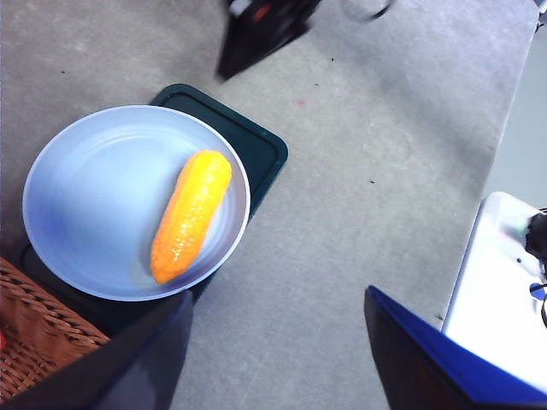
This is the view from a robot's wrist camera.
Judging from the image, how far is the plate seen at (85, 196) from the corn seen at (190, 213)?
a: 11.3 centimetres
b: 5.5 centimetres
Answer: a
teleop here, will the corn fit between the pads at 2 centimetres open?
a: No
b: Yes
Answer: a
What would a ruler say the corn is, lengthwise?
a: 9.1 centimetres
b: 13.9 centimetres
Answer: b
